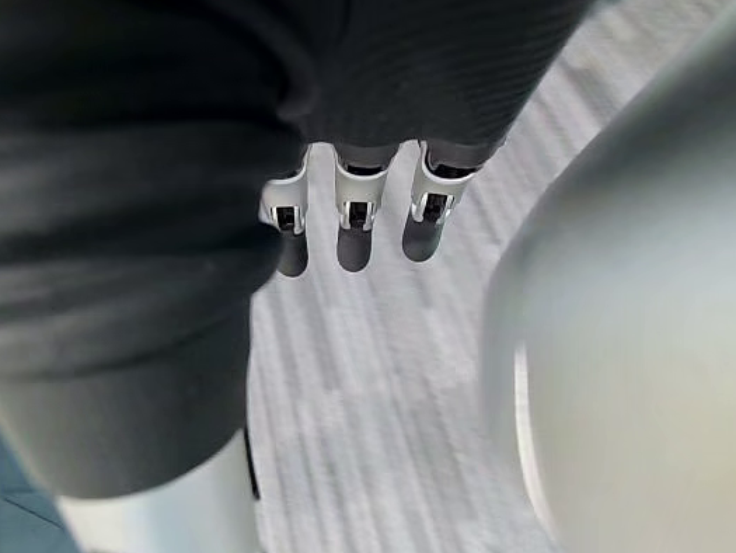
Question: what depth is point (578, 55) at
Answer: around 66.0 centimeters

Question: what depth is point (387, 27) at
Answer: around 5.6 centimeters

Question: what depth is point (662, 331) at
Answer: around 8.6 centimeters

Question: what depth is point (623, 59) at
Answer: around 62.8 centimeters

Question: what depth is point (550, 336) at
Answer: around 10.6 centimeters

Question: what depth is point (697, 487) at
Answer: around 10.8 centimeters

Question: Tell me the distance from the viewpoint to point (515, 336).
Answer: around 11.2 centimeters

